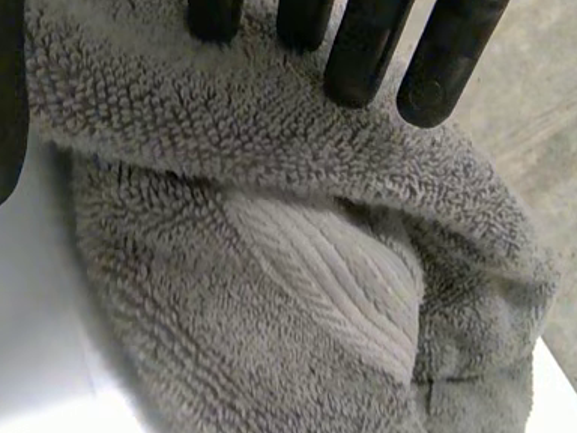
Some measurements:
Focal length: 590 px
In this image, the depth of the spot at column 537, row 409 is roughly 49 centimetres.
The distance from the camera to the spot at column 537, row 53 is 61 centimetres.
The estimated depth of the spot at column 561, row 378 from the camera is 58 centimetres.
Relative to the camera, the spot at column 504, row 169 sits at a depth of 62 centimetres.
The spot at column 526, row 84 is at a depth of 61 centimetres.
A string stretched from the spot at column 504, row 169 to the spot at column 537, row 409 would measure 24 centimetres.
